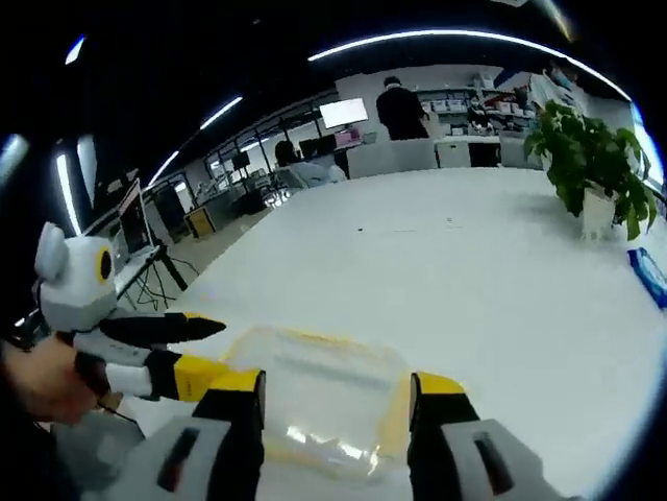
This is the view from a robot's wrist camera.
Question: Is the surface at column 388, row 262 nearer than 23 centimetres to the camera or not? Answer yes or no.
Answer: No.

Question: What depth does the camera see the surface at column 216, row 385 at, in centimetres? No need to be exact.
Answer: Approx. 8 centimetres.

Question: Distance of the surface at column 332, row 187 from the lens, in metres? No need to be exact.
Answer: Approx. 1.02 metres.

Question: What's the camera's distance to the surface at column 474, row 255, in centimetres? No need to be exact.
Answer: Approx. 32 centimetres.

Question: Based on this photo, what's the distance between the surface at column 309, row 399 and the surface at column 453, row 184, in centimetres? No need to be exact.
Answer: Approx. 75 centimetres.

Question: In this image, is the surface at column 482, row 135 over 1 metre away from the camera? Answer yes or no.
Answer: Yes.

